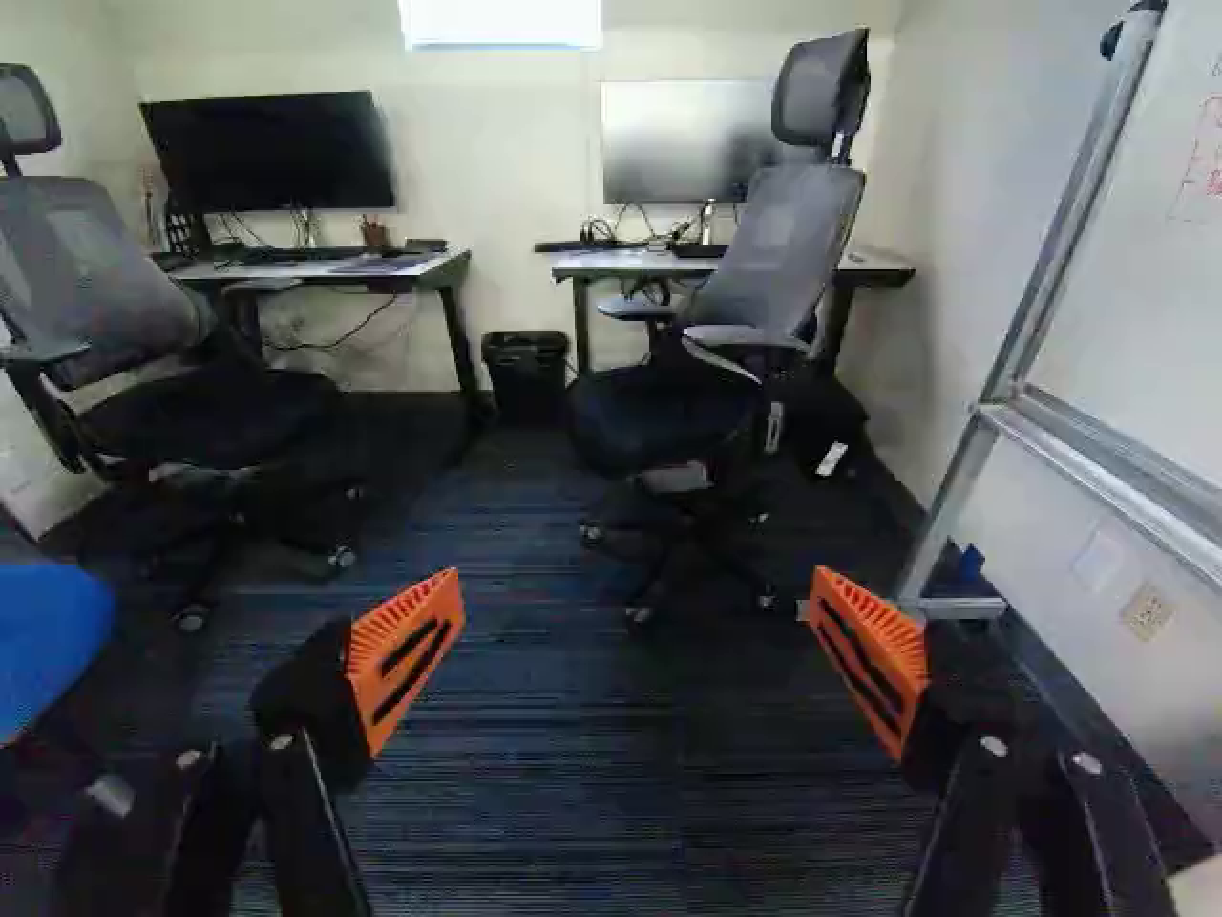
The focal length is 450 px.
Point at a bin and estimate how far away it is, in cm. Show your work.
Position in the image: (524, 367)
Edges: (525, 331), (525, 423)
Apparent span = 423 - 331 = 92 px
Real span ≈ 42.3 cm
Depth = focal length · real span / apparent span = 450 · 42.3 / 92 = 206.9 cm
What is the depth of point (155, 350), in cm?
116.2
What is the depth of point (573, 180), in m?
1.822
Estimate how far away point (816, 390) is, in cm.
195.7
